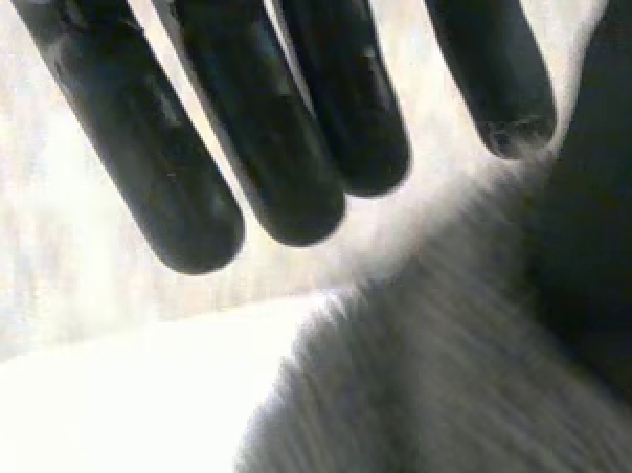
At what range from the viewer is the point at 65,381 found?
2.064ft

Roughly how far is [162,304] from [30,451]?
0.657 feet

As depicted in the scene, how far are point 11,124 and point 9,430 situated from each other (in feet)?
0.79

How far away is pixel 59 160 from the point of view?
672mm

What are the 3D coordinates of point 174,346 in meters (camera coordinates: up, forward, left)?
(-0.085, 0.648, 0.107)

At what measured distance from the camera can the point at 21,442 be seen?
0.53m

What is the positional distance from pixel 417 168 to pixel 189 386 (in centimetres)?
25.3

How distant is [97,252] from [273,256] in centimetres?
14.0

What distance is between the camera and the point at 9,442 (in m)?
0.54

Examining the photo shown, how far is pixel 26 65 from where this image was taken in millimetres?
657

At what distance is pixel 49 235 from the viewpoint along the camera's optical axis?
685mm

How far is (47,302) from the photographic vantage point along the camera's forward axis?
0.70 metres

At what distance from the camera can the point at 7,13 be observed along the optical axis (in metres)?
0.65

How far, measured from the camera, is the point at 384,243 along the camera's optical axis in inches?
26.68

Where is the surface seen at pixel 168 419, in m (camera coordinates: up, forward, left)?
(-0.111, 0.506, 0.087)

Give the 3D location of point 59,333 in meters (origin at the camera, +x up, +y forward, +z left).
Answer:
(-0.081, 0.702, 0.208)

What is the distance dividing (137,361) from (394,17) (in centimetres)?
32.8
